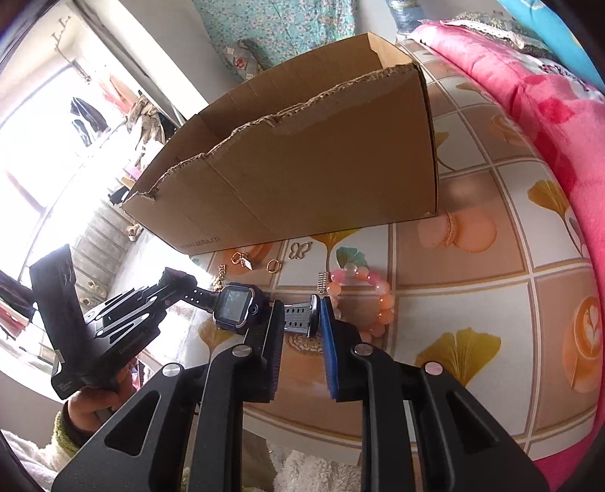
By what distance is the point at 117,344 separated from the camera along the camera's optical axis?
0.382 feet

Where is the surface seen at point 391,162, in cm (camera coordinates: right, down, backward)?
(5.3, -5.1, -12.2)

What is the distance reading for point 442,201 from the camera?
15.6 cm

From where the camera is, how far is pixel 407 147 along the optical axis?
11.1cm

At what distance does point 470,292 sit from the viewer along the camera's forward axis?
11.3cm

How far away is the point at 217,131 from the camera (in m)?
0.348

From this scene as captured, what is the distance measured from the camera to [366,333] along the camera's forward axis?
0.136 m

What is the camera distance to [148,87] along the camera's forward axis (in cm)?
119.2

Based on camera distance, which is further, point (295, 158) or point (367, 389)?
point (295, 158)

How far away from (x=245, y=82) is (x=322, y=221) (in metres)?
0.260

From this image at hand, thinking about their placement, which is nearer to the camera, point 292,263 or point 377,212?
point 377,212

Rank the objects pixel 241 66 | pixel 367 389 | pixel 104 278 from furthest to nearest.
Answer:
pixel 104 278
pixel 241 66
pixel 367 389

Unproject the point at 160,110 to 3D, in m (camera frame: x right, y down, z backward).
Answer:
(-1.156, -1.152, -1.403)

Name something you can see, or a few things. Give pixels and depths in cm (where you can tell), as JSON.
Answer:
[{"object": "pink bead bracelet", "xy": [378, 299]}, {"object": "watch", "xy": [236, 307], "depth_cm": 18.1}]

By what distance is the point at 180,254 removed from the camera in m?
0.302

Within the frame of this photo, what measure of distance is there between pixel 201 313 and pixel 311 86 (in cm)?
31.9

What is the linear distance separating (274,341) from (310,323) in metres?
0.058

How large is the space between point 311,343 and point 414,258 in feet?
0.306
